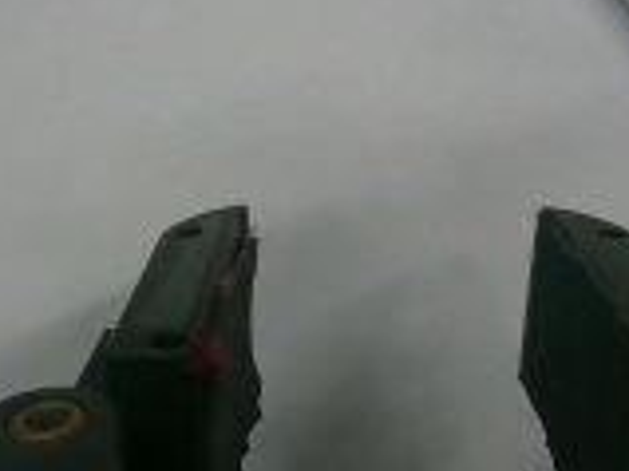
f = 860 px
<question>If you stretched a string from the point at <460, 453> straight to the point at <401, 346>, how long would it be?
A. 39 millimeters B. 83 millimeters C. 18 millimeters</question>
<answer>C</answer>
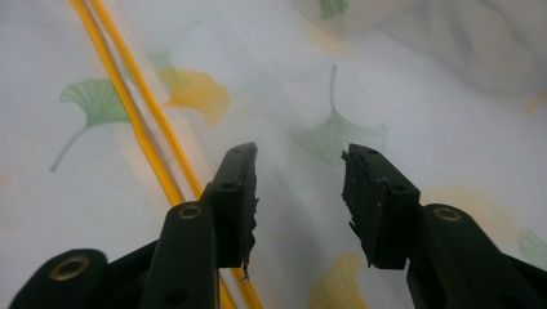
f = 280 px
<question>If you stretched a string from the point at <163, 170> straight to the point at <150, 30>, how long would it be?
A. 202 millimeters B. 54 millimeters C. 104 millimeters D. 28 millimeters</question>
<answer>C</answer>
